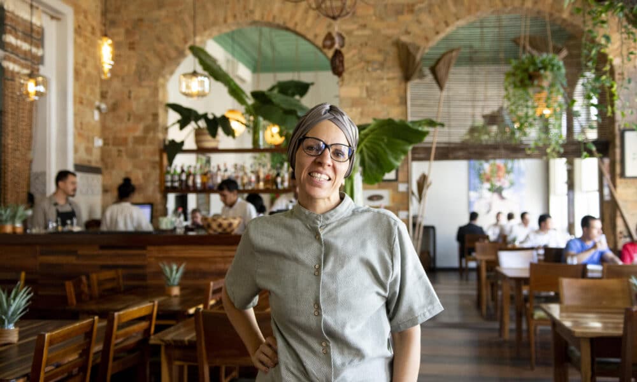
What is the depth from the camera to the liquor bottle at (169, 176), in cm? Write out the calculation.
Edge pixels: (167, 166), (168, 189)
True span across the view ≈ 30.6 cm
Span in pixels = √((168 - 167)² + (189 - 166)²) = 23 px
Focal length ≈ 700 px
Depth = focal length · true span / span in pixels = 700 · 30.6 / 23 = 931.3 cm
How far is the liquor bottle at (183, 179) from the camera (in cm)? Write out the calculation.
Edge pixels: (182, 166), (183, 189)
True span across the view ≈ 31.5 cm
Span in pixels = √((183 - 182)² + (189 - 166)²) = 23 px
Depth = focal length · true span / span in pixels = 700 · 31.5 / 23 = 958.7 cm
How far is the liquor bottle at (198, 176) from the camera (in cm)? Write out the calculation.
Edge pixels: (196, 165), (198, 191)
True span across the view ≈ 34.1 cm
Span in pixels = √((198 - 196)² + (191 - 165)²) = 26 px
Depth = focal length · true span / span in pixels = 700 · 34.1 / 26 = 918.1 cm
